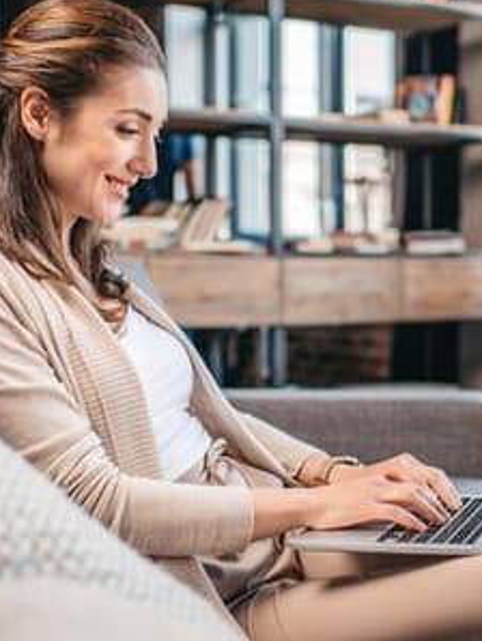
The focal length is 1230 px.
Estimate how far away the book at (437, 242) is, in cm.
364.1
